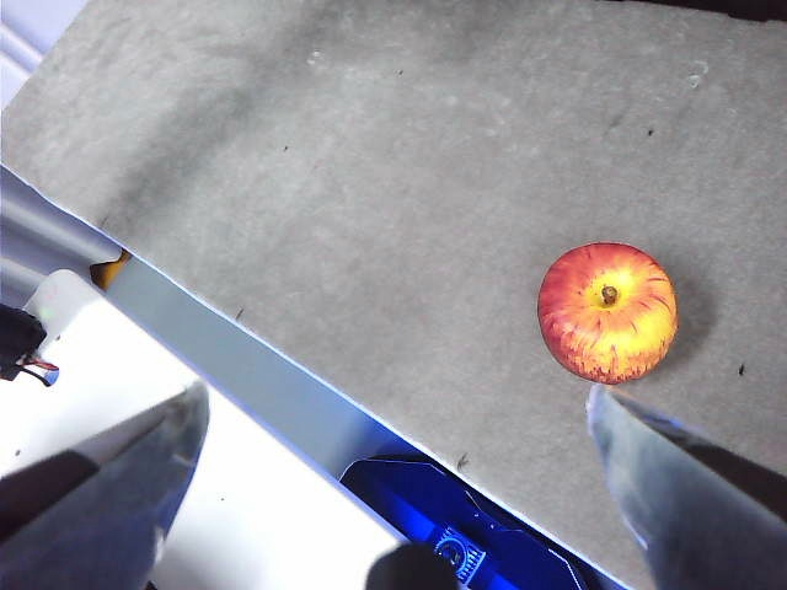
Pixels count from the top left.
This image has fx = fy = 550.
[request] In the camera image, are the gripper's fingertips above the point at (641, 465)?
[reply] yes
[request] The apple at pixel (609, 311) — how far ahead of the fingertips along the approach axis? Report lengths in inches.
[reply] 5.4
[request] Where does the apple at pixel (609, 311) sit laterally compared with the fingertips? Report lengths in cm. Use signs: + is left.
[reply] -10.3
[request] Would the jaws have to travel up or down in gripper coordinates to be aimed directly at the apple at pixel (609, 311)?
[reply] down
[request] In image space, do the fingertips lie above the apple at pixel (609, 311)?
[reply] no
